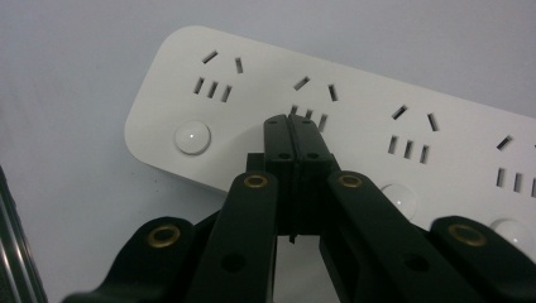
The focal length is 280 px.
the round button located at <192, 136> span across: 1.4 centimeters
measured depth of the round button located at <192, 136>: 11.3 centimeters
